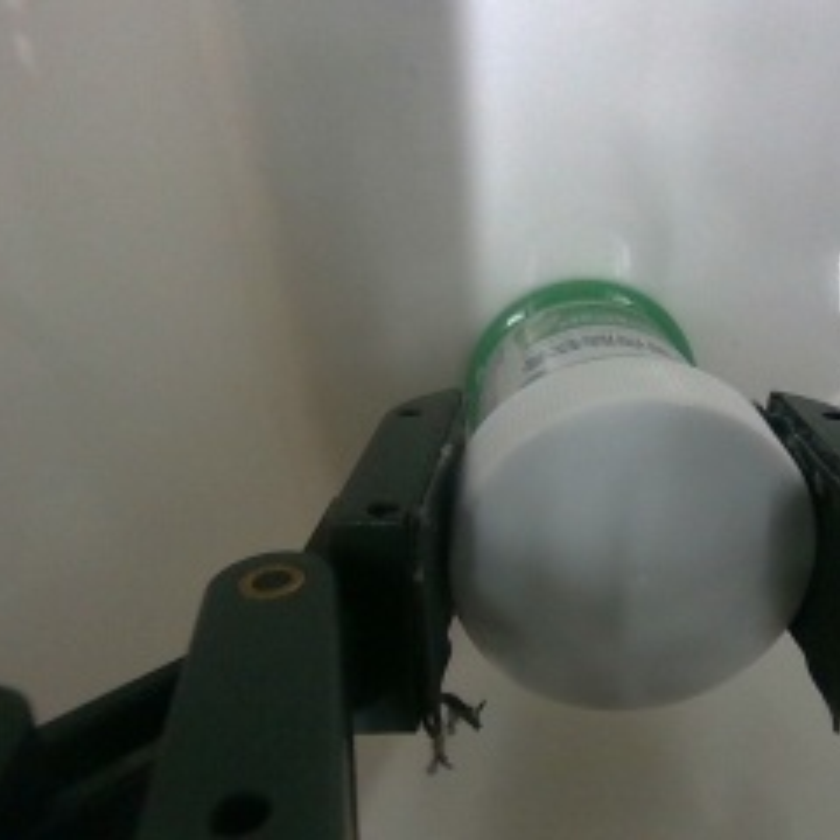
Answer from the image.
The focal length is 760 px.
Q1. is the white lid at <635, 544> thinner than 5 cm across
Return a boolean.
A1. true

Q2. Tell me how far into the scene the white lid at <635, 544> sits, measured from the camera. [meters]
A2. It's about 0.081 m away.

